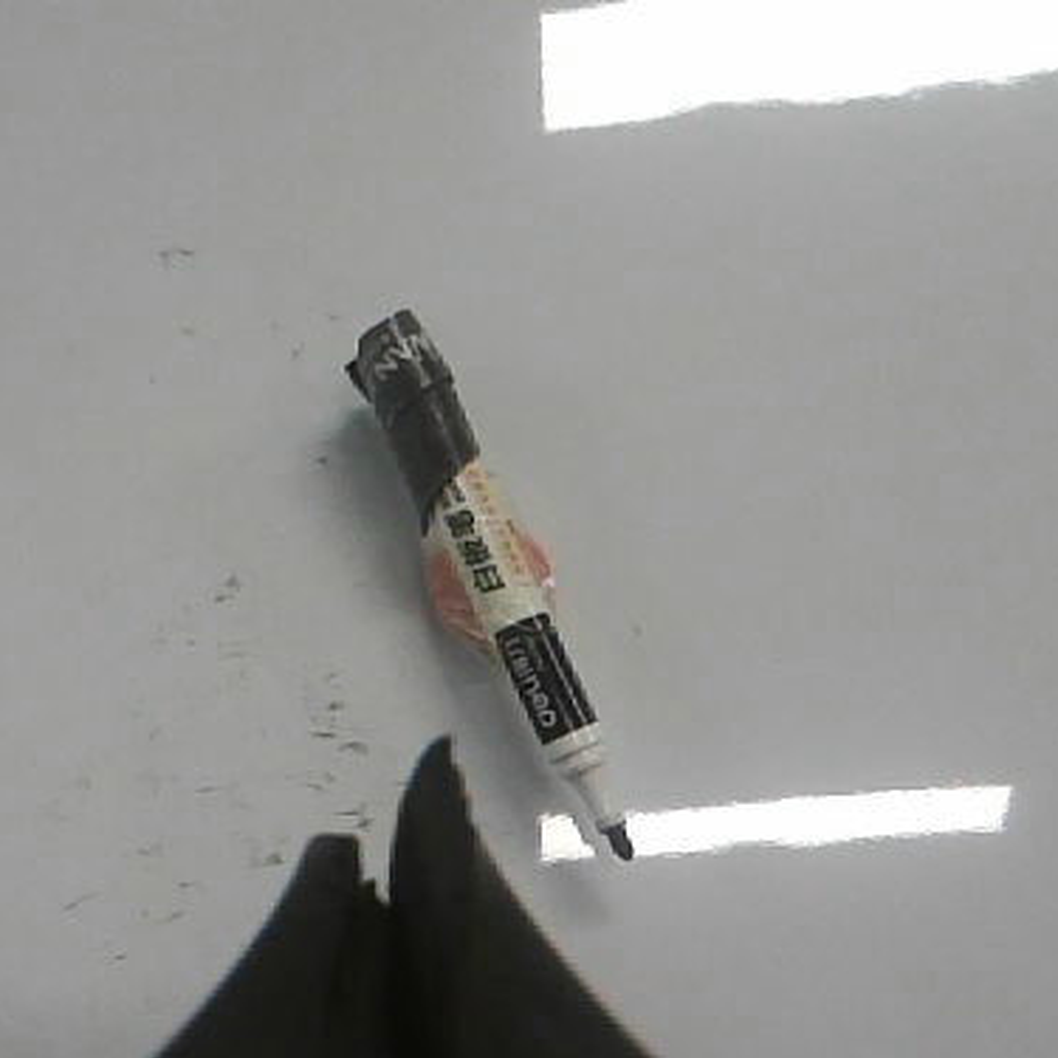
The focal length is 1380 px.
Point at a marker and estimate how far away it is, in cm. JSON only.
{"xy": [489, 565], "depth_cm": 31.8}
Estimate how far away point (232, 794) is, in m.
0.335
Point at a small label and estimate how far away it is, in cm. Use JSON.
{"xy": [551, 692], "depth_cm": 31.3}
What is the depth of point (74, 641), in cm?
34.4
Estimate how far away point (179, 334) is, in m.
0.360
